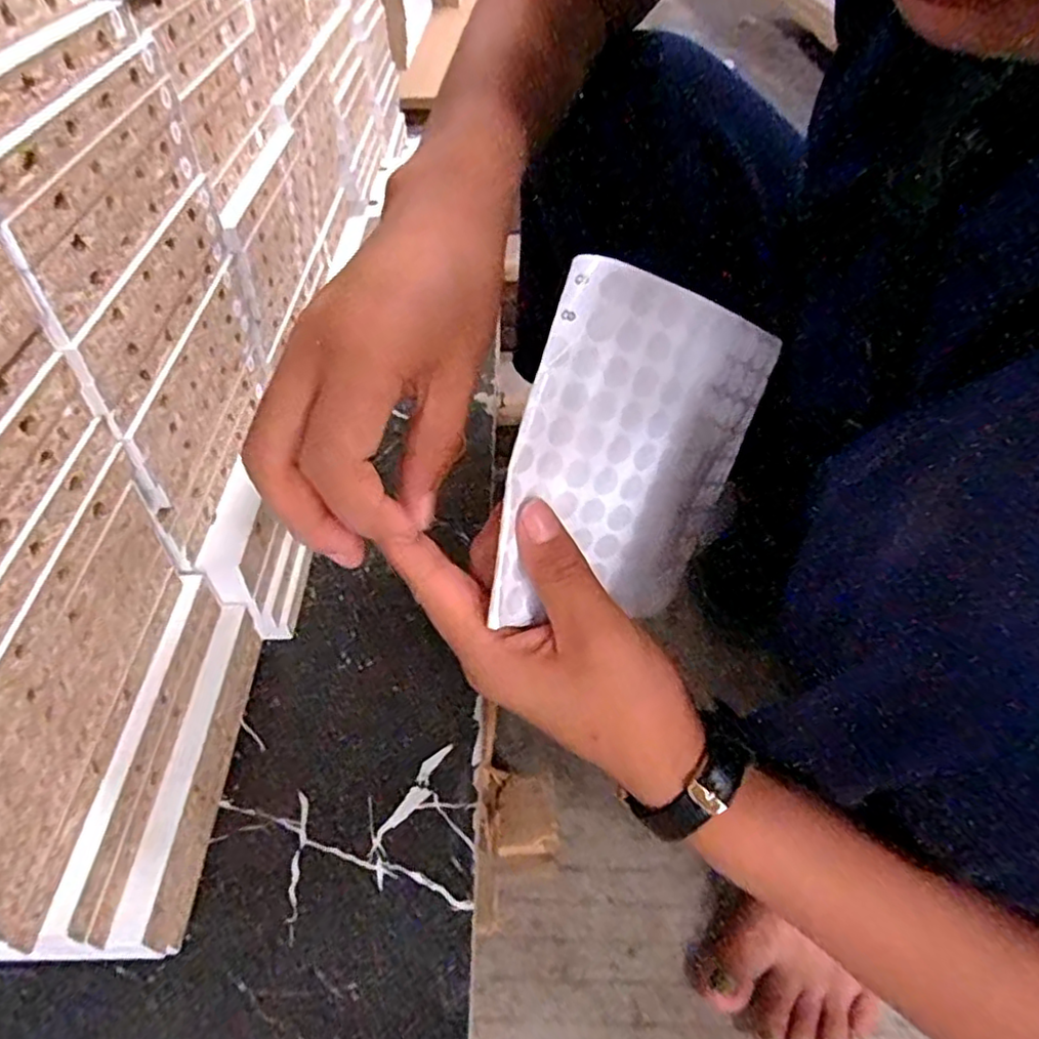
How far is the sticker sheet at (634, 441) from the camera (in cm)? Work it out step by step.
Endpoints: (620, 260), (498, 630)
Real span ~ 14.3 cm
Span in pixels = sqrt((620 - 498)**2 + (630 - 260)**2) = 390 px
Focal length ~ 680 px
Depth = focal length * real span / span in pixels = 680 * 14.3 / 390 = 24.9 cm
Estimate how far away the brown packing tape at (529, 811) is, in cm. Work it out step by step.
Endpoints: (526, 776), (526, 857)
Real span ~ 4.4 cm
Span in pixels = 857 - 776 = 81 px
Depth = focal length * real span / span in pixels = 680 * 4.4 / 81 = 36.9 cm
